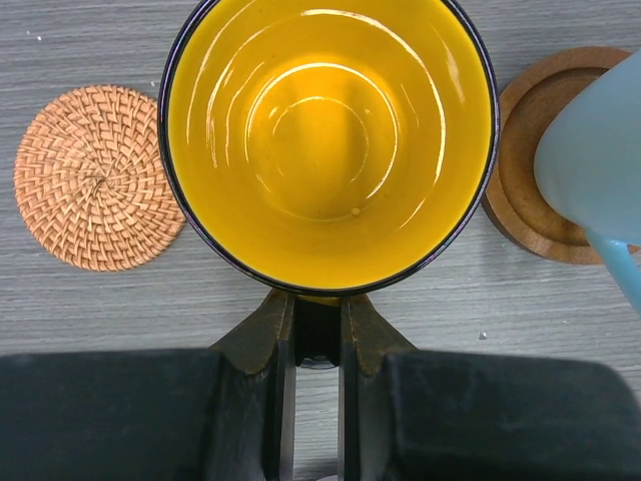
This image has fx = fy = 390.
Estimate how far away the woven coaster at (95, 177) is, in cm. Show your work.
True size ≈ 9.7 cm
Edges: (71, 91), (115, 271)
Apparent size = sqrt((115 - 71)^2 + (271 - 91)^2) = 185 px
Depth = focal length * true size / apparent size = 390 * 9.7 / 185 = 20.4 cm
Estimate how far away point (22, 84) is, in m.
0.209
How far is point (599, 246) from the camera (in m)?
0.176
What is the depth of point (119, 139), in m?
0.205
